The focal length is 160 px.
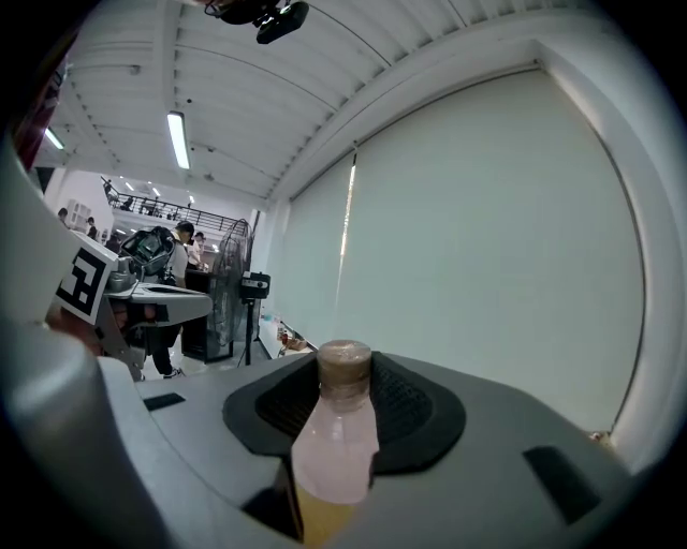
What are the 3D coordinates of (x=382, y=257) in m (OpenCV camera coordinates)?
(0.236, -0.095, 1.031)

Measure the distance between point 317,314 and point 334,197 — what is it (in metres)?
1.23

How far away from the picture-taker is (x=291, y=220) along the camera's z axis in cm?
262.2

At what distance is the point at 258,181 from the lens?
2800 millimetres

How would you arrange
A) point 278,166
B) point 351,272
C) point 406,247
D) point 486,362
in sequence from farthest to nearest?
point 278,166 → point 351,272 → point 406,247 → point 486,362

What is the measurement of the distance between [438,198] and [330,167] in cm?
162.6

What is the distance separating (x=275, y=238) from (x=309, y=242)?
47.75 inches

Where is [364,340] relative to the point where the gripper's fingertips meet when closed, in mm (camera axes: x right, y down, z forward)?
(128, 401, 922)

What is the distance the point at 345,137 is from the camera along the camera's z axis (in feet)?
4.79

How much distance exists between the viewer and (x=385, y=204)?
1.07 meters

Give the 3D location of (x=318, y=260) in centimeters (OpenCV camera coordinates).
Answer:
(-29.1, -13.0, 166.6)

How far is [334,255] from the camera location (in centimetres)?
145.7

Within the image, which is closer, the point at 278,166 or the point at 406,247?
the point at 406,247

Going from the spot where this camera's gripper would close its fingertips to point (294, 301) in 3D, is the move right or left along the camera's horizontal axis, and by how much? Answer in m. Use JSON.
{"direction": "left", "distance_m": 0.642}

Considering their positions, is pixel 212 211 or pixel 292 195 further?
pixel 212 211

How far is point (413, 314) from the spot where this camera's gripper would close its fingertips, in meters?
0.80

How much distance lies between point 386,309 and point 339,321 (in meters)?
0.46

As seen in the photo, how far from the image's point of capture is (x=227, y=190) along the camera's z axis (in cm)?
293.4

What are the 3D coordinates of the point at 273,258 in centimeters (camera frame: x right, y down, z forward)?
(-129.3, -24.1, 272.2)

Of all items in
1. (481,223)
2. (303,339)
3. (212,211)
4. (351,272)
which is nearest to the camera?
(481,223)

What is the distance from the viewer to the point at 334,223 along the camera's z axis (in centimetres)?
154.9

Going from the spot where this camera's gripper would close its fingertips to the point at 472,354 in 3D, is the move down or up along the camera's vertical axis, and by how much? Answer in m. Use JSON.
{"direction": "down", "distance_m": 0.299}

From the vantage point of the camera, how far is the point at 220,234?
7.09m

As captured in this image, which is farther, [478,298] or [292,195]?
[292,195]

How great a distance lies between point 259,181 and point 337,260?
2.78 meters

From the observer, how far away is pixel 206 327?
1.46 m

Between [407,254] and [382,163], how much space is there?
83.0 cm
